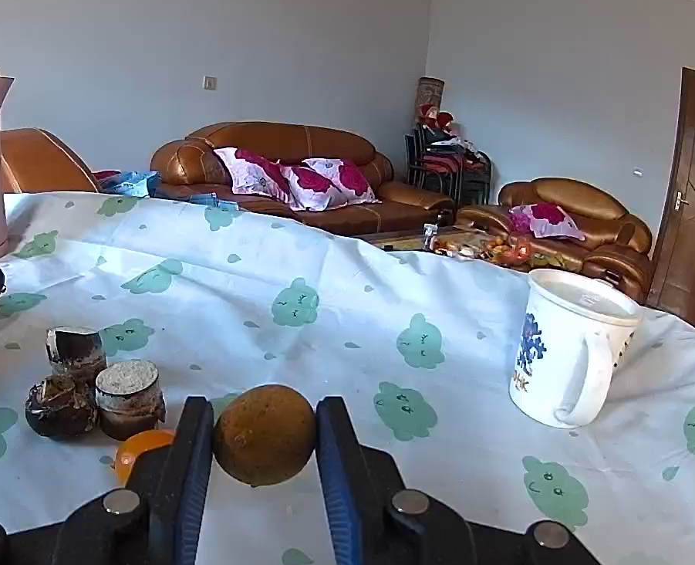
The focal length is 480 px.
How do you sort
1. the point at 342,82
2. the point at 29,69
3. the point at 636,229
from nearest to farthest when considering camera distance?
the point at 29,69
the point at 636,229
the point at 342,82

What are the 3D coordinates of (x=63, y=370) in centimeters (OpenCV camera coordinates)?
(-17.1, 5.5, 24.8)

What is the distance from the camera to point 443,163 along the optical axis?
397.1 centimetres

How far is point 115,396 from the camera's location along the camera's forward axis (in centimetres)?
22.1

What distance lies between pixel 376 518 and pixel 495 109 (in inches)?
182.90

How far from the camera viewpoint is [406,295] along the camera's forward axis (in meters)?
0.445

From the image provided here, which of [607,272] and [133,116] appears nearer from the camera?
[133,116]

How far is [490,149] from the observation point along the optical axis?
167.75 inches

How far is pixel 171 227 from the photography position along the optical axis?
0.493 meters

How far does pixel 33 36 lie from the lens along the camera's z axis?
6.177 feet

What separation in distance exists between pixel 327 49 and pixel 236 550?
3.877 m

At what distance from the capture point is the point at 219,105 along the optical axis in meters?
2.948

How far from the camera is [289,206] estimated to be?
8.500 feet

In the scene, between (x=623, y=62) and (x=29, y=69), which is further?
(x=623, y=62)

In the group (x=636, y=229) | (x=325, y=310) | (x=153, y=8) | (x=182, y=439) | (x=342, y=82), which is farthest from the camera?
(x=342, y=82)

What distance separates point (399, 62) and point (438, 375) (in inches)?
174.74

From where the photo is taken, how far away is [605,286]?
0.354 m

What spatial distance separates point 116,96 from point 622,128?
3.918 m

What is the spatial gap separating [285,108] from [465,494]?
3470 millimetres

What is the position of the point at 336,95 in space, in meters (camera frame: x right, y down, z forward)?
(-0.048, -1.545, 3.725)

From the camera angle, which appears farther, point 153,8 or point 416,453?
point 153,8

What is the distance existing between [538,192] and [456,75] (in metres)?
1.553

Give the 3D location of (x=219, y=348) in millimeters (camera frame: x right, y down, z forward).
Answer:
(-97, 51, 350)
